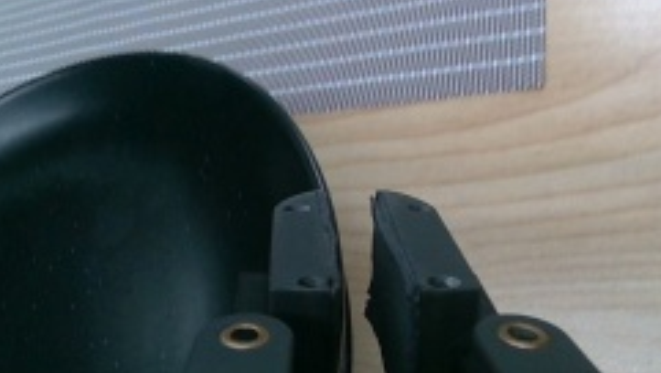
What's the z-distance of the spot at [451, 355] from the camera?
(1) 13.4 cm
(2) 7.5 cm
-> (2)
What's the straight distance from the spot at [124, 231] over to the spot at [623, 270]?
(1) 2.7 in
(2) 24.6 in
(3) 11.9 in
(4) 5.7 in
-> (4)
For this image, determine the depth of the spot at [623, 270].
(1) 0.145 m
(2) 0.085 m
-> (1)
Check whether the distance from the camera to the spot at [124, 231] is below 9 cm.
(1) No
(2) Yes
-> (1)
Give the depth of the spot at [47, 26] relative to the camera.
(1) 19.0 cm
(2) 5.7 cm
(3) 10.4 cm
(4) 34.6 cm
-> (4)
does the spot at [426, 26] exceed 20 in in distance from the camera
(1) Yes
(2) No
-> (2)
